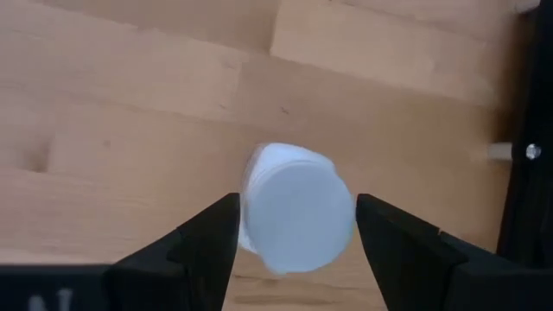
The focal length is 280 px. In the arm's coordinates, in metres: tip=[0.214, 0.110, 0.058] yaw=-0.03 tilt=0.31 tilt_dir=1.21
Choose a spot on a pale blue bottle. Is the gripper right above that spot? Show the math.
Pale blue bottle: pixel (297, 207)
Going straight down, the gripper lands at: (302, 203)
Gap right in the picture ≈ -0.004 m
Gap up in the picture ≈ 0.001 m
Picture right, in the arm's axes = (cos(yaw), sin(yaw)) = (cos(-0.03), sin(-0.03)) = (1.000, -0.030)
Picture up, in the arm's axes = (-sin(yaw), cos(yaw)) = (0.030, 1.000)
Move = gap right · picture right + gap up · picture up = -0.004 · (1.000, -0.030) + 0.001 · (0.030, 1.000) = (-0.004, 0.001) m
New position = tip + move = (0.214, 0.110) + (-0.004, 0.001) = (0.210, 0.111) m
Length of the move = √((-0.004)² + 0.001²) = 0.004 m
Lined up (within 0.02 m)? 0.004 < 0.02, so yes
